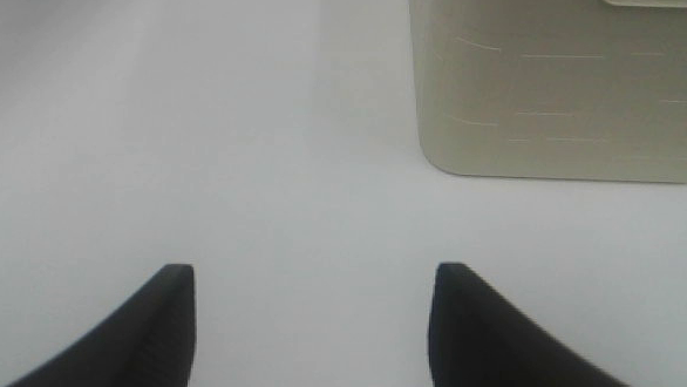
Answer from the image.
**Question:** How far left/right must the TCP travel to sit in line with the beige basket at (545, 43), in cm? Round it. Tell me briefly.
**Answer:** Should be 13 cm to the right.

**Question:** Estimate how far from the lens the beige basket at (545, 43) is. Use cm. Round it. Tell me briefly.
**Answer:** Maybe 32 cm.

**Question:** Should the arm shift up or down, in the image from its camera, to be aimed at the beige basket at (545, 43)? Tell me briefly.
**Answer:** Move up in the image.

